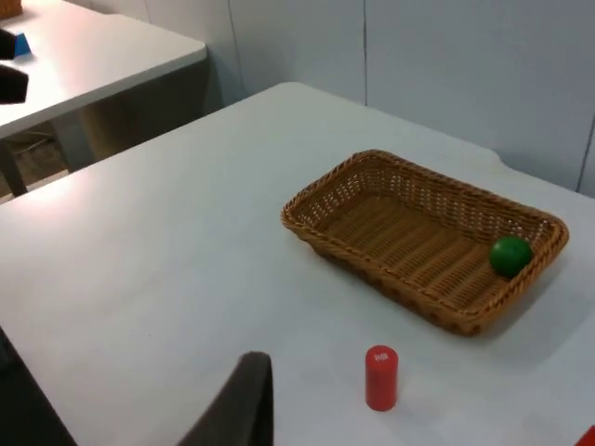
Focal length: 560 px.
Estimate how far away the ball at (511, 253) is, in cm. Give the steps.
Real span ≈ 4.5 cm
Edge pixels: (495, 270), (525, 240)
Span in the image = √((525 − 495)² + (270 − 240)²) = 42 px
Distance = focal length × real span / span in the image = 560 × 4.5 / 42 = 60.0 cm
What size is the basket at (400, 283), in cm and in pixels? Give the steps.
Real span ≈ 30.2 cm
Edge pixels: (295, 194), (531, 284)
Span in the image = √((531 − 295)² + (284 − 194)²) = 253 px
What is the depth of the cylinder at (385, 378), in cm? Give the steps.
Real span ≈ 2.8 cm
Edge pixels: (365, 378), (397, 378)
Span in the image = 397 − 365 = 32 px
Distance = focal length × real span / span in the image = 560 × 2.8 / 32 = 49.0 cm
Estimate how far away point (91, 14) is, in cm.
170.3
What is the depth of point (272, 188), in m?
0.856
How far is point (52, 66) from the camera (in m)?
1.359
